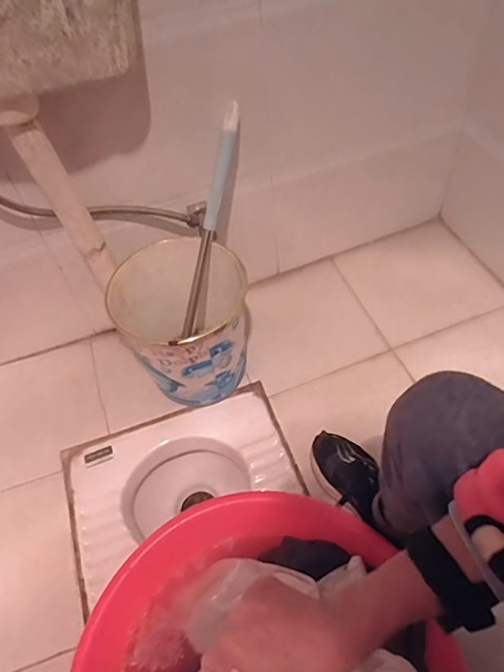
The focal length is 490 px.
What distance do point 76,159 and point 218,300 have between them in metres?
0.38

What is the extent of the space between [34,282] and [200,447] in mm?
478

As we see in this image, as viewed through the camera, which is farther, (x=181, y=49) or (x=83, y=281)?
(x=83, y=281)

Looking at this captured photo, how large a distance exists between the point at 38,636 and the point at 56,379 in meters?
0.50

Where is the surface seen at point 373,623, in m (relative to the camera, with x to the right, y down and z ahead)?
(0.088, 0.207, 0.352)

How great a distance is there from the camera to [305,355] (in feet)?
3.61

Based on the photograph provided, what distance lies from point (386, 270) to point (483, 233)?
232 millimetres

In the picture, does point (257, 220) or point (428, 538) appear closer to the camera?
point (428, 538)

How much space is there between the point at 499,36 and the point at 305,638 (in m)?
0.99

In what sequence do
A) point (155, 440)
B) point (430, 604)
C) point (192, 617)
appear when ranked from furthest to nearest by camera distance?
point (155, 440) > point (192, 617) > point (430, 604)

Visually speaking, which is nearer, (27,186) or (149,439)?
(27,186)

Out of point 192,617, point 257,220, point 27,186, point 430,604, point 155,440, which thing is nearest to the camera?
point 430,604

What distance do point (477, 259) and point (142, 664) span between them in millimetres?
1091

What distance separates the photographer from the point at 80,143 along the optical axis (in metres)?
0.86

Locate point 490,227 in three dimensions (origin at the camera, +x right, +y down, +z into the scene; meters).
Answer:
(0.542, -0.247, 1.114)

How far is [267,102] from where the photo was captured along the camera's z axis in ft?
2.96

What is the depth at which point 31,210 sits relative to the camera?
2.812ft

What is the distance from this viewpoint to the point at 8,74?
1.992 feet

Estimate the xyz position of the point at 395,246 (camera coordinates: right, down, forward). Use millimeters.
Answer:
(360, -224, 1227)

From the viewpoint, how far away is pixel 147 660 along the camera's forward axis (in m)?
0.68

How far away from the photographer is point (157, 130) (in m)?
0.86

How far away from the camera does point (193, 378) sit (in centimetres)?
90.0

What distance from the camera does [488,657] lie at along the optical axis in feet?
2.34
